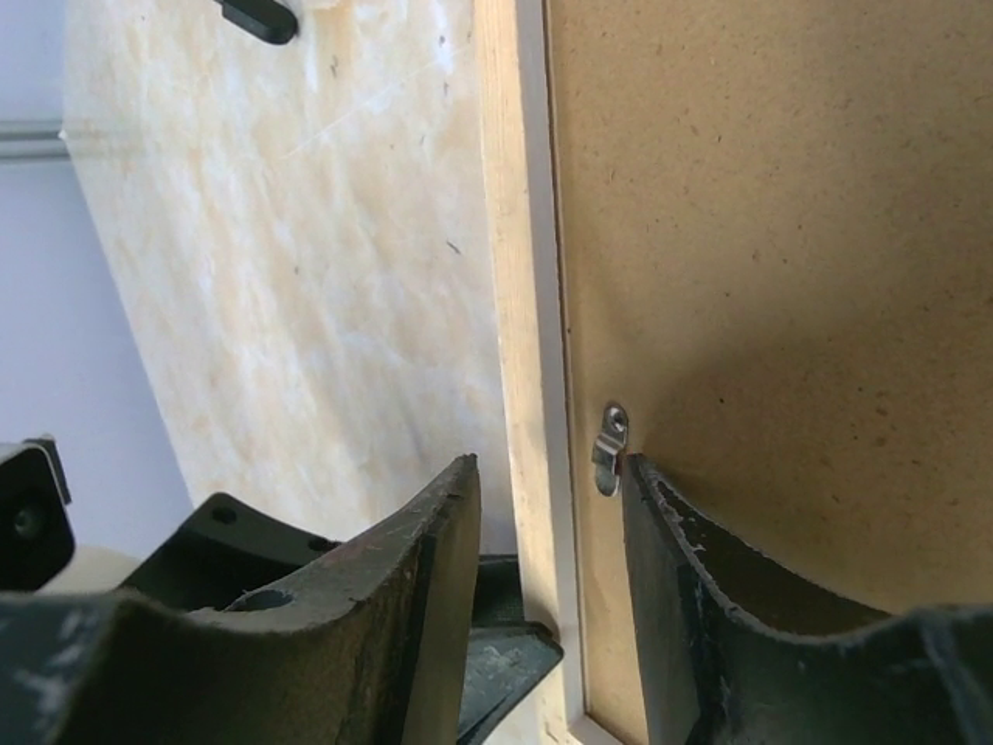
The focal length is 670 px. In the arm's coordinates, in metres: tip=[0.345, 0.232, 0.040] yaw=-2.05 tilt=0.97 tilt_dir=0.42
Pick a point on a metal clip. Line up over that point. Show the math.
Metal clip: at (610, 449)
Spot straight below the gripper: (602, 451)
Gap right in the picture ≈ 0.002 m
Gap up in the picture ≈ 0.001 m
Picture right, in the arm's axes = (cos(yaw), sin(yaw)) = (cos(-2.05), sin(-2.05)) = (-0.461, -0.887)
Picture up, in the arm's axes = (-sin(yaw), cos(yaw)) = (0.887, -0.461)
Move = gap right × picture right + gap up × picture up = 0.002 × (-0.461, -0.887) + 0.001 × (0.887, -0.461) = (0.000, -0.002) m
Target = tip + move = (0.345, 0.232) + (0.000, -0.002) = (0.345, 0.230) m
Distance to move = √(0.000² + (-0.002)²) = 0.002 m
Lined up before the move (within 0.02 m)? 0.002 < 0.02, so yes
